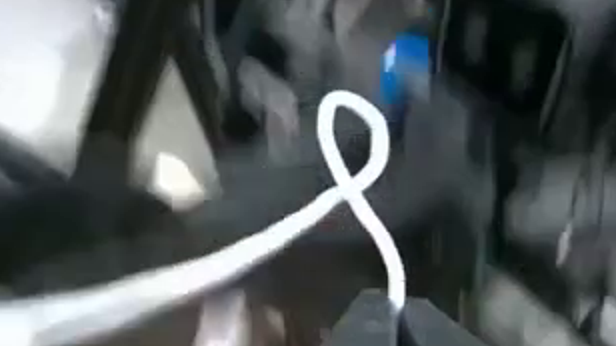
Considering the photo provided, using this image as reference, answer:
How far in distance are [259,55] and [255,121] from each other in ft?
0.080

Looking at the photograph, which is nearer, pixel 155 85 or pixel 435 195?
pixel 435 195

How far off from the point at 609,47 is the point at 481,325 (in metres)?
0.078

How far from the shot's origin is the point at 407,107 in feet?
0.595

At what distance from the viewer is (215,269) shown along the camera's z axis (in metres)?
0.132

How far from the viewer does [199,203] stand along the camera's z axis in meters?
0.141

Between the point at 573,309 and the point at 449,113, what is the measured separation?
63 mm

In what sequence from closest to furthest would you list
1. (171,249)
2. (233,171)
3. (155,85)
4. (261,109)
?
(171,249) → (233,171) → (261,109) → (155,85)

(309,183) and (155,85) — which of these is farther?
(155,85)

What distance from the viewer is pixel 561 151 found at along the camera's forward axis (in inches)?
7.03

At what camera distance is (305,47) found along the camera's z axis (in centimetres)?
23.4

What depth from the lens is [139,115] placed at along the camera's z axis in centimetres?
47.4

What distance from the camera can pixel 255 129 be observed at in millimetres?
238

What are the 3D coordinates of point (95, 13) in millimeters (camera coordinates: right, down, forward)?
(-784, -587, 2460)

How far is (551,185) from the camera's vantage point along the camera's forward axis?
7.10 inches

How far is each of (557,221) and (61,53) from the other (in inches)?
86.16

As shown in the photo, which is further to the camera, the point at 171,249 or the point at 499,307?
the point at 499,307

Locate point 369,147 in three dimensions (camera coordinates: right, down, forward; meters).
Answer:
(0.016, -0.007, 0.171)

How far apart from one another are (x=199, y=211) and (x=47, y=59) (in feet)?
7.039

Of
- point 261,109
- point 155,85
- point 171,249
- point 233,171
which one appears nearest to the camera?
point 171,249

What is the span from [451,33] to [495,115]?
0.090 feet

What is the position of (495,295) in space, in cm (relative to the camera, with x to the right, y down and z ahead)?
(4.9, 3.2, 16.4)

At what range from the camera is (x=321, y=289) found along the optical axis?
15.4 cm
